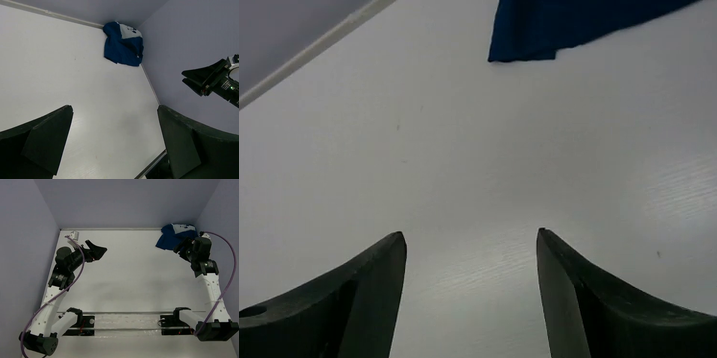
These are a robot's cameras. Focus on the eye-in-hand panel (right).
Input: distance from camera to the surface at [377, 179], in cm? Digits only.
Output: 53.1
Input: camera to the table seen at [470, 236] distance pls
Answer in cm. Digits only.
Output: 45.5
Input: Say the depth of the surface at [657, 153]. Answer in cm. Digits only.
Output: 38.0
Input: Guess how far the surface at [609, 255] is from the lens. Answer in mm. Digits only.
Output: 384
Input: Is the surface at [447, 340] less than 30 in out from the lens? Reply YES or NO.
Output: YES
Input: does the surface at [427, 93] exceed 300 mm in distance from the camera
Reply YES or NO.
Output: YES
